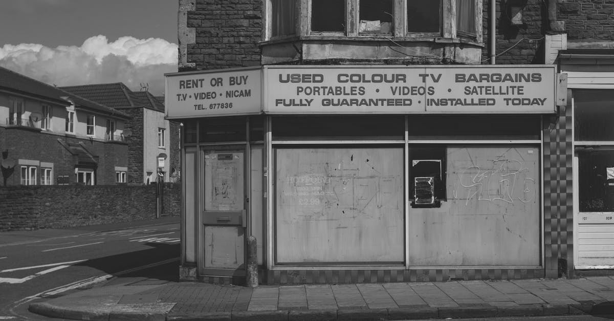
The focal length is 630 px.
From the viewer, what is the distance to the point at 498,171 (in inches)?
448

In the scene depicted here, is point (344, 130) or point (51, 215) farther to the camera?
point (51, 215)

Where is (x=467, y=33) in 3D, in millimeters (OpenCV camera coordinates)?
(3049, -2414, 11844)

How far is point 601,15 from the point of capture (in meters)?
11.8

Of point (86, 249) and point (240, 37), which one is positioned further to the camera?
point (86, 249)

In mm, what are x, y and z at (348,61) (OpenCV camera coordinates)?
(759, -1830, 11523)

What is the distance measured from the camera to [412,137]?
37.1ft

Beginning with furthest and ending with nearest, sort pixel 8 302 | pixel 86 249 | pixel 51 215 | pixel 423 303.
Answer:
pixel 51 215 > pixel 86 249 > pixel 8 302 > pixel 423 303

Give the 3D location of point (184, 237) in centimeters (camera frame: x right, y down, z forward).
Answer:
(-230, 145, 1180)

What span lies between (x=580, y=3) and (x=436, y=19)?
2.77m

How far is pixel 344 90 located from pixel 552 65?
371 centimetres

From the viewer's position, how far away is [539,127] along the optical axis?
11336mm

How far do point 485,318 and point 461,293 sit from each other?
1184 millimetres

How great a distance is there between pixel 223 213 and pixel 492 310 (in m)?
5.07

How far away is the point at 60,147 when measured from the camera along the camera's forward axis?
125 ft

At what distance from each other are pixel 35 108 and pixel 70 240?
1543 centimetres

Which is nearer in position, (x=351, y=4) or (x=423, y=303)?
(x=423, y=303)

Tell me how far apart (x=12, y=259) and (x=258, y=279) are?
8.95m

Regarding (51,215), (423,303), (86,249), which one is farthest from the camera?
(51,215)

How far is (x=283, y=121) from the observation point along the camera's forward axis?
37.0ft

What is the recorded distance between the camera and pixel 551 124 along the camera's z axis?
445 inches

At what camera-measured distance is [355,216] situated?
1130 centimetres

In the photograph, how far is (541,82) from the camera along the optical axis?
11031mm
